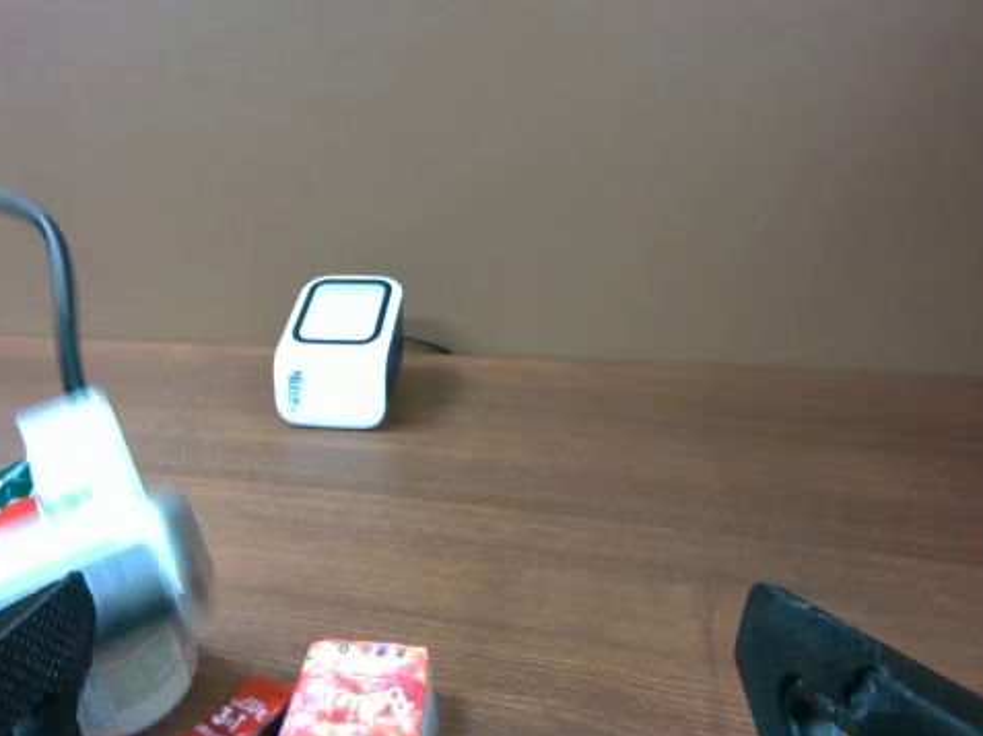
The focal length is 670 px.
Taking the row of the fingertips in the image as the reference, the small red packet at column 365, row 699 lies below it.
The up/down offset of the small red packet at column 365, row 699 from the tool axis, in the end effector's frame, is 16.3 cm down.
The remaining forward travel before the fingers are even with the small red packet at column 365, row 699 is 11.8 cm.
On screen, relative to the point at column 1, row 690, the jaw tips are higher.
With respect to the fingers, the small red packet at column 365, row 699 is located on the left.
